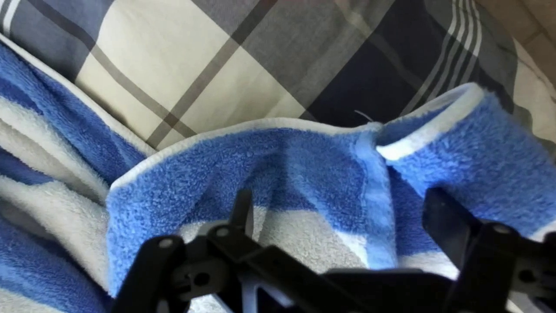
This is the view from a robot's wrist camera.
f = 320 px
depth check: pixel x=84, y=33 vs pixel x=379, y=191, which is farther Answer: Pixel x=84, y=33.
How distant is pixel x=379, y=191 from pixel x=250, y=291? Answer: Approximately 11.5 centimeters.
Compute the depth of pixel x=32, y=125 in camera coordinates. Answer: Approximately 25.0 centimeters.
Distance of pixel x=367, y=75 relative to pixel x=249, y=119? Answer: Approximately 10.1 centimeters.
Pixel x=161, y=86 to pixel x=84, y=33, how far? Answer: Approximately 6.8 centimeters.
Of pixel x=250, y=291 and pixel x=249, y=119, which lies nearer to the camera? Answer: Pixel x=250, y=291.
20 centimeters — is pixel x=367, y=75 closer than that to the camera? (Y/N) Answer: N.
